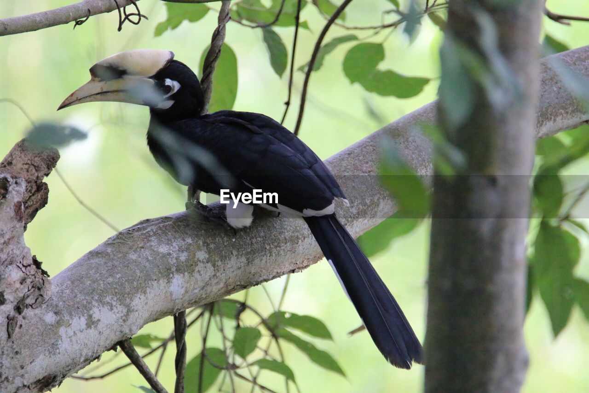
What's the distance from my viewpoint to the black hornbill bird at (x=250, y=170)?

4.1 feet

